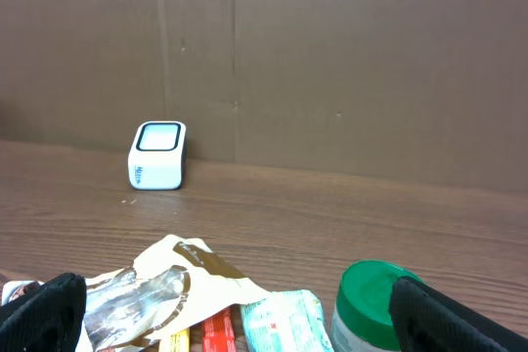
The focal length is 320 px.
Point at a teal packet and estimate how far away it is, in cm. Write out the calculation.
Location: (283, 319)
Opposite edges: (242, 321), (323, 321)
Size in the image = 323 − 242 = 81 px
Actual size ≈ 6.9 cm
Depth = focal length × actual size / size in the image = 320 × 6.9 / 81 = 27.3 cm
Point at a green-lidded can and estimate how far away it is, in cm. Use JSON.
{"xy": [363, 331], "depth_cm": 22.0}
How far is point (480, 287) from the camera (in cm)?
34.8
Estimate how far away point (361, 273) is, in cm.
25.1
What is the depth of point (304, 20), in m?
0.527
